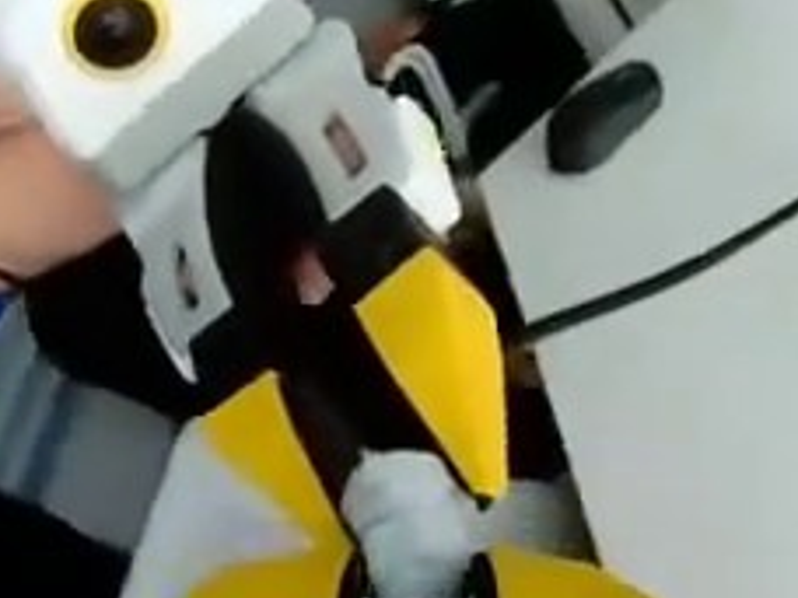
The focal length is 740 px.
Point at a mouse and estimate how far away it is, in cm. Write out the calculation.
Pixel: (610, 110)
Edge pixels: (551, 164), (650, 65)
Size in pixels = sqrt((650 - 551)^2 + (164 - 65)^2) = 140 px
Physical size: about 9.7 cm
Distance from the camera = focal length * physical size / size in pixels = 740 * 9.7 / 140 = 51.3 cm
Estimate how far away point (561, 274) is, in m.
0.450
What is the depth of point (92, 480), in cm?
139.5
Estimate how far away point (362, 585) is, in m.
0.104
